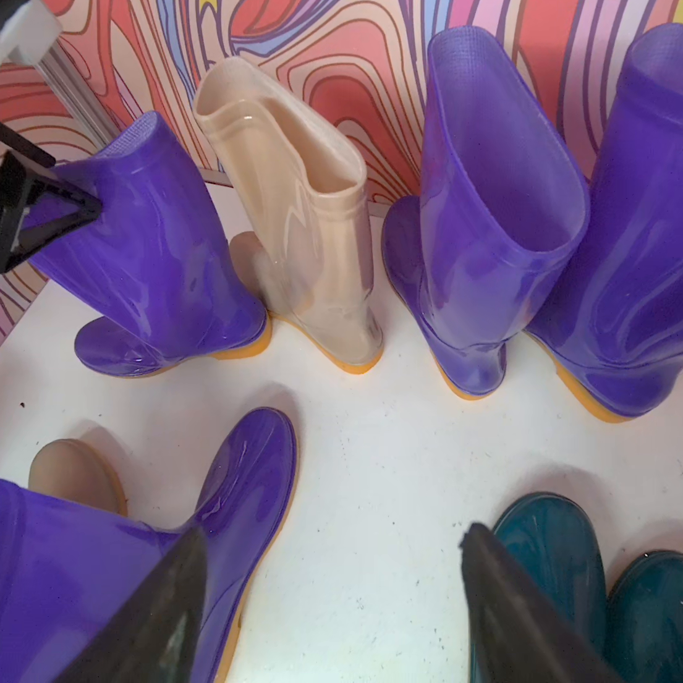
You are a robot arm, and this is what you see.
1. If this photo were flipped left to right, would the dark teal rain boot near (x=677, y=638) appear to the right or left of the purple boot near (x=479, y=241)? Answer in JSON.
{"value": "left"}
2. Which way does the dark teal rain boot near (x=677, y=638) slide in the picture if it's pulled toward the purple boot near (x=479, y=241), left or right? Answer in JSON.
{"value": "left"}
